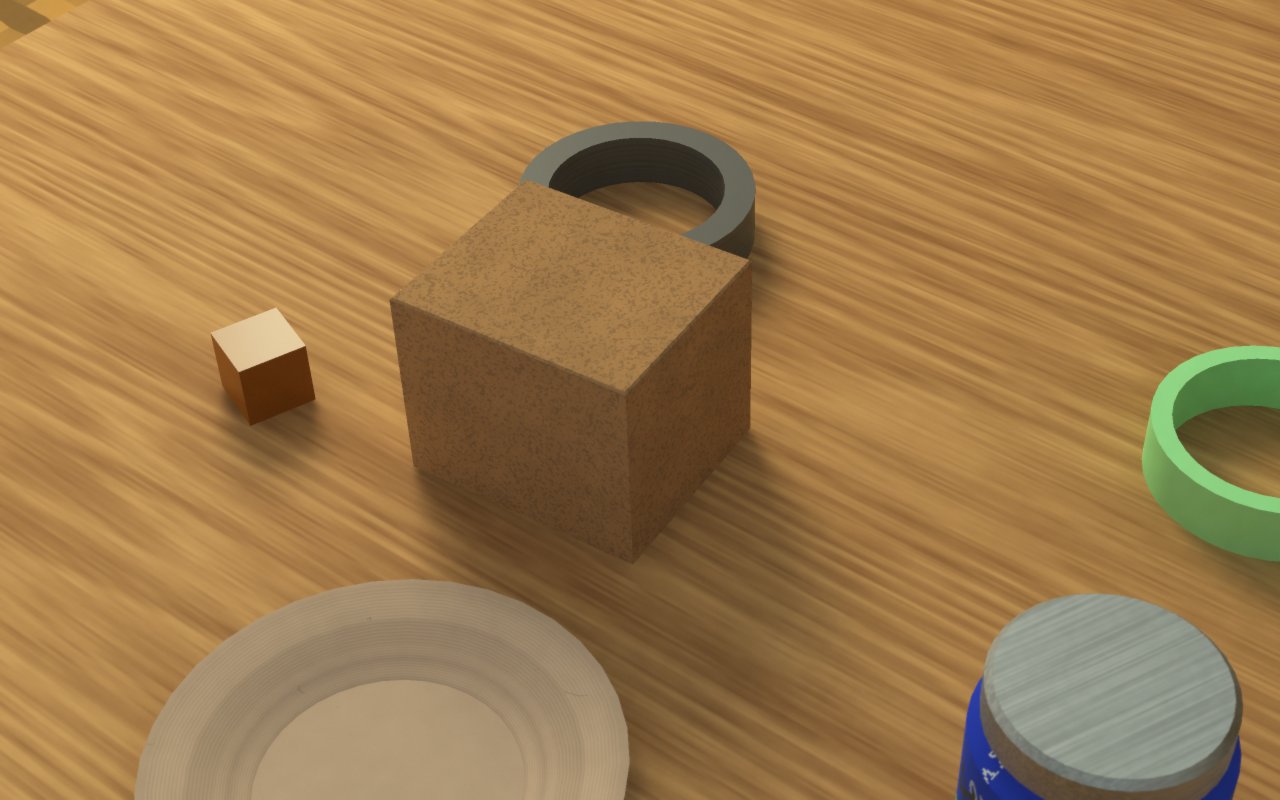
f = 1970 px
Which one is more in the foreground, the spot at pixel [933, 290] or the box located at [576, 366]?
The box located at [576, 366]
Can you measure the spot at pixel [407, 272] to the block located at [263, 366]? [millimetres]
104 millimetres
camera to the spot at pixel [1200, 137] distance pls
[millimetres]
902 millimetres
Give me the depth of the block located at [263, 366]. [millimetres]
761 millimetres
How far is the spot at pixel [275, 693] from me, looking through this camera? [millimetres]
662 millimetres
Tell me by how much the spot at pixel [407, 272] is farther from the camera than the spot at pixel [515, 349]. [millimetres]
168 millimetres
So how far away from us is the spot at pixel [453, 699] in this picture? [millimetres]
664 millimetres
